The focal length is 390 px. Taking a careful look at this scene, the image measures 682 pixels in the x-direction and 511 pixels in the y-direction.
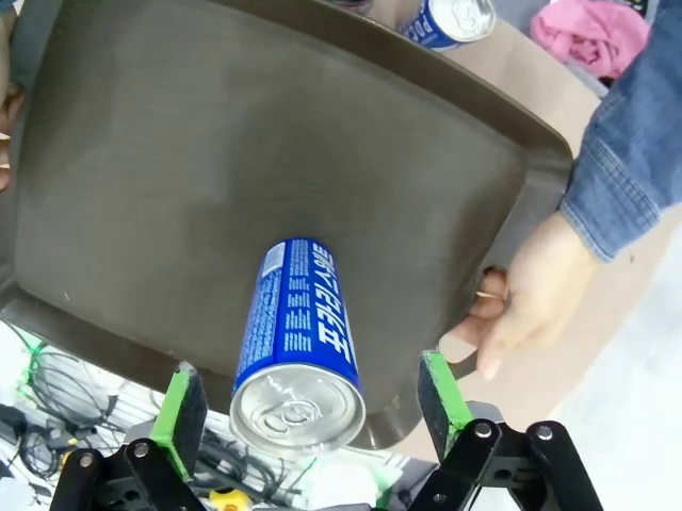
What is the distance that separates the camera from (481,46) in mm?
352

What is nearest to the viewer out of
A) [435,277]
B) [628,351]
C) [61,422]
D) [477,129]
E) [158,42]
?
[158,42]

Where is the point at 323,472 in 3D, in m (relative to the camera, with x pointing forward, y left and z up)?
(0.751, 0.040, -0.448)

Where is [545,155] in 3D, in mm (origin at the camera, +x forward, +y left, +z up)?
(234, -140, 75)

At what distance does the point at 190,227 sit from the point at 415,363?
0.679 feet

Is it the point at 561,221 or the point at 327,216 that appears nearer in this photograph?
the point at 561,221

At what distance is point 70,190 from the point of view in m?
0.222

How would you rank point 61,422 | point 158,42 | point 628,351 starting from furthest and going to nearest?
point 628,351 → point 61,422 → point 158,42

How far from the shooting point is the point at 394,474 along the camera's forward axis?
2.629ft

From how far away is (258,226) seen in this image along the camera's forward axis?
0.250 meters

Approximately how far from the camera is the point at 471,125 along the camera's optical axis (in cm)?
23.7

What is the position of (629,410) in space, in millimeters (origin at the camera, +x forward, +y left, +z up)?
(1143, -1131, -574)

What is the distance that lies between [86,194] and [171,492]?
22.9cm

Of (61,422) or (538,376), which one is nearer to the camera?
(538,376)

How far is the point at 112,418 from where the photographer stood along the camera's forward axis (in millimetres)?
710

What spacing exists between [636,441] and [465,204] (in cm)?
147.6

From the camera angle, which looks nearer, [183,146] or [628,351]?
[183,146]

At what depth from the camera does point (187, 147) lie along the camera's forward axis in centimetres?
22.3

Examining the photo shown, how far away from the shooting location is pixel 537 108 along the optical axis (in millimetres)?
382

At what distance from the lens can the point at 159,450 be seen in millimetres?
86

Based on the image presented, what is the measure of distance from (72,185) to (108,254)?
0.057 metres

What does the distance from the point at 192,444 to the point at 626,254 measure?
23.82 inches

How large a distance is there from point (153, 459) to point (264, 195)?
0.185m
